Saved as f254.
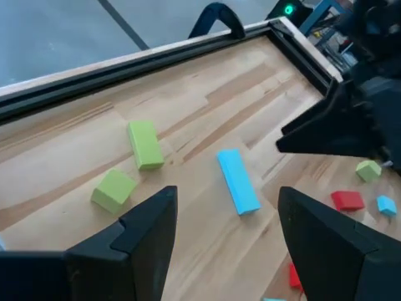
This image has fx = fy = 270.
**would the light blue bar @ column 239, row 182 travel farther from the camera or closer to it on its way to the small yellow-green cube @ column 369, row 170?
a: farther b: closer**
a

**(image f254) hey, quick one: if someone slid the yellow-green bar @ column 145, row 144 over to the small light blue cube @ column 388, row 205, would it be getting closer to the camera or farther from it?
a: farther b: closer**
a

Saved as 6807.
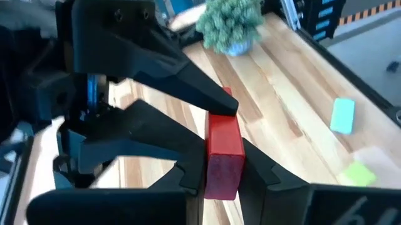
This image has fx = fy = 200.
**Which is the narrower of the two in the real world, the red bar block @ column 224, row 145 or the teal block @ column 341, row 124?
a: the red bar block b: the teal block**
a

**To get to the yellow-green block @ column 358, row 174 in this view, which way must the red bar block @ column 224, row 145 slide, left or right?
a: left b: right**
b

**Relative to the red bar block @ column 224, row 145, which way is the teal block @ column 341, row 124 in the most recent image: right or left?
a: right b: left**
a

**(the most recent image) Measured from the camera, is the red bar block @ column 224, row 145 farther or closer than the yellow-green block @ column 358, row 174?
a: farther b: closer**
b

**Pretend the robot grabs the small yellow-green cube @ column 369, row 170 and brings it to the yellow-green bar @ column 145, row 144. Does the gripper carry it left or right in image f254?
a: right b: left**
b

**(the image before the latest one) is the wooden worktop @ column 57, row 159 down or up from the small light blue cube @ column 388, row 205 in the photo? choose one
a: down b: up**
b

